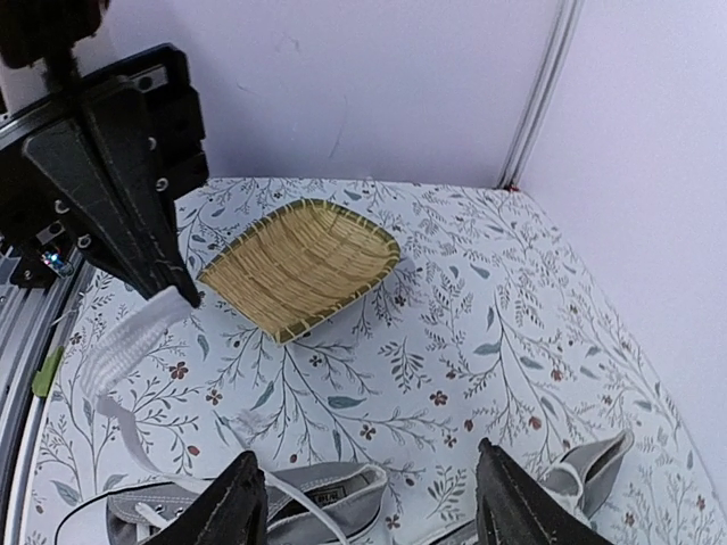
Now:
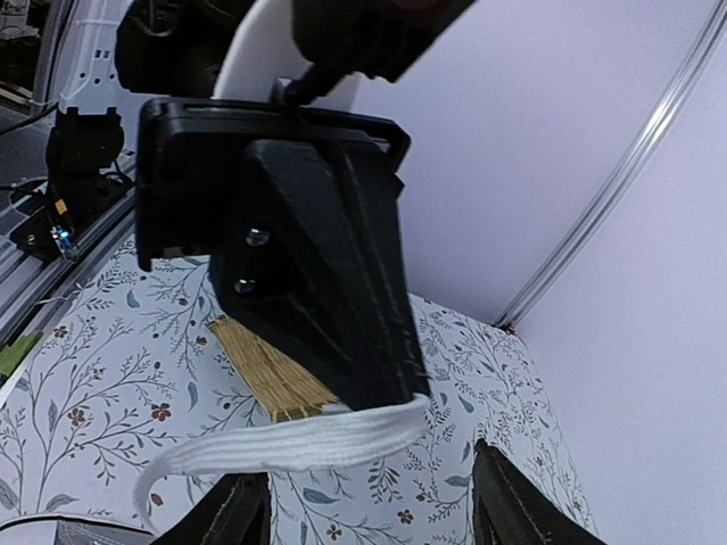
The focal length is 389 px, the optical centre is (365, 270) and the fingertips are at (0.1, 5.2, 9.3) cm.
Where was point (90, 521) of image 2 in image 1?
[135, 487]
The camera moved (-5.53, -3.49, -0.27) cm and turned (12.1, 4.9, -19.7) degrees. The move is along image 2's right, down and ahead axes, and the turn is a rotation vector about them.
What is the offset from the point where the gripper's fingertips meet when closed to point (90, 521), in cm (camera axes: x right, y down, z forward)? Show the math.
In image 1: (135, 487)
Lens distortion: significant, but it mostly cancels in the depth
Corrected for the turn = (135, 487) rotated by (-12.1, -4.9, 19.7) degrees = (-39, 507)
Parallax in x = -39 - 90 = -129 px
Pixels from centre = -39 - 365 = -404 px
Depth = (focal length * move right - pixels from centre * move ahead) / parallax = (389 * (-5.53) - (-404) * (-0.27)) / (-129) = (-2151.17 - 109.08) / (-129) = -2260.25 / (-129) = 17.5 cm
Right of the camera ~ -18.4 cm
Down from the camera ~ 16.8 cm
From the fingertips = (right, down, depth) - fingertips = (-18.4, 16.8, 17.5) - (0.1, 5.2, 9.3) = (-18.5, 11.6, 8.2) cm
Between the fingers? no
